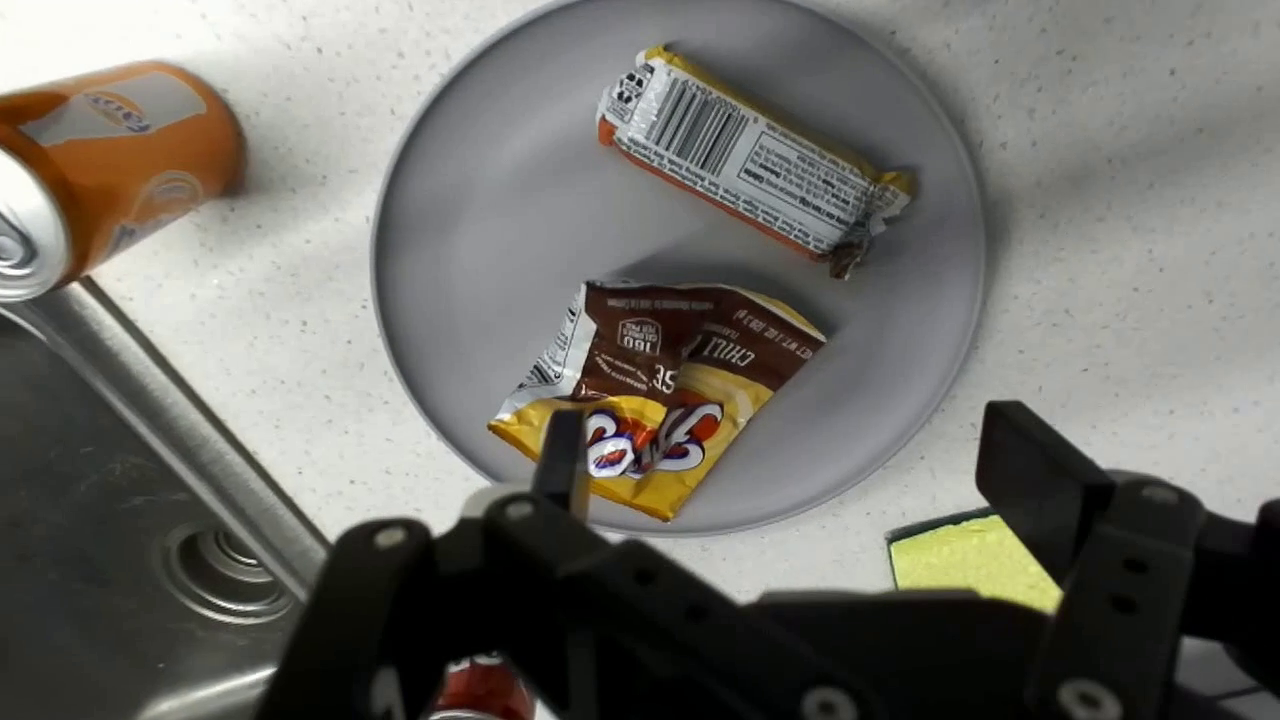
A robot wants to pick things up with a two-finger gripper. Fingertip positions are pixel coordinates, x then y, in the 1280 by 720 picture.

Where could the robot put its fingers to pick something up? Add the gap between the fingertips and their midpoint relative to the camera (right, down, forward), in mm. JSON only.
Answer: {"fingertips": [[714, 225], [802, 90]], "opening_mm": 63, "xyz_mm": [44, -76, 292]}

